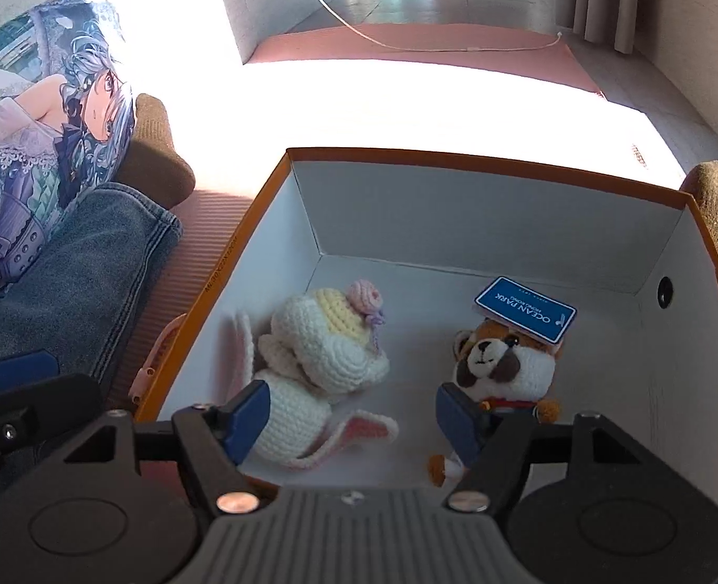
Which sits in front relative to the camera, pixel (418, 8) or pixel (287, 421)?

Pixel (287, 421)

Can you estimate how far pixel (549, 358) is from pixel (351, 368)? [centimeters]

11.5 centimetres

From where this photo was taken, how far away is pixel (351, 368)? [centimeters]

22.2 centimetres

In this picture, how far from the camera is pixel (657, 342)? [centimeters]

23.1 centimetres

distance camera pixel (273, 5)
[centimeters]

84.1 centimetres

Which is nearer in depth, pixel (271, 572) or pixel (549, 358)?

Pixel (271, 572)

